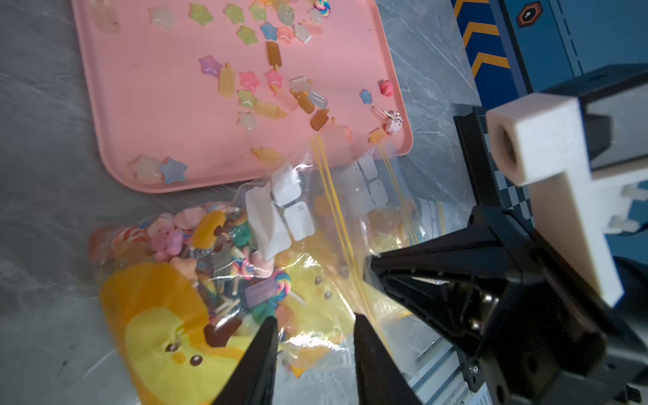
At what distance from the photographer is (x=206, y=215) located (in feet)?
0.56

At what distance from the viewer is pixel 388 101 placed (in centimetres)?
36.5

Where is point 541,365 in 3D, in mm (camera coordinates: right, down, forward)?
(108, 74, 109)

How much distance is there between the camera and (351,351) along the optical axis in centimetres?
21.2

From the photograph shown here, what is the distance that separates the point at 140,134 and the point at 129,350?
15.3cm

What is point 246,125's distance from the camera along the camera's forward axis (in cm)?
24.1

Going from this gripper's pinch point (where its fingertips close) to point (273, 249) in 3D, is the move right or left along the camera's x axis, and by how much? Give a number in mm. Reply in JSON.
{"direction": "left", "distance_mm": 32}

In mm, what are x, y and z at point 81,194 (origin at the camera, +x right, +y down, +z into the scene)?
(-177, -3, 170)

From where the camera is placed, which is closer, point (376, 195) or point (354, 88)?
point (376, 195)

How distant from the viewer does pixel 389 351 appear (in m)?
0.28

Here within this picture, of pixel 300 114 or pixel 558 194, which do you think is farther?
pixel 300 114

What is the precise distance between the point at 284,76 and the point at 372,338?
27.6 cm

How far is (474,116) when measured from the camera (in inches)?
17.32

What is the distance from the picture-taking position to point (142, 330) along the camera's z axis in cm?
14.2

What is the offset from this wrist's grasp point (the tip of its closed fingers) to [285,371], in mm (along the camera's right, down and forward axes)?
(-31, 105, 124)

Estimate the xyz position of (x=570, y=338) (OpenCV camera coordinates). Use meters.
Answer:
(0.113, 0.058, 0.101)

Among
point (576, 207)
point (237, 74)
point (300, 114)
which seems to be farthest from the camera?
point (300, 114)

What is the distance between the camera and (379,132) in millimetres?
340

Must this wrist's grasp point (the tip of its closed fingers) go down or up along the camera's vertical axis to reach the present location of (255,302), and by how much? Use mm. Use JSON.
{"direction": "down", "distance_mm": 19}

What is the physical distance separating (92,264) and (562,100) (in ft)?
0.93

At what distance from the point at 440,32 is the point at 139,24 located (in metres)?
0.57

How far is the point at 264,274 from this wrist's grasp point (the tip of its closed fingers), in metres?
0.08

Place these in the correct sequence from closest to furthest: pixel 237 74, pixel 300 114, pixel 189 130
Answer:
pixel 189 130 < pixel 237 74 < pixel 300 114

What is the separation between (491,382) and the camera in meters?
0.13

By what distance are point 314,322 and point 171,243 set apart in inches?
4.65

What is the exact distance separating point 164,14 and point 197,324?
26.3 cm
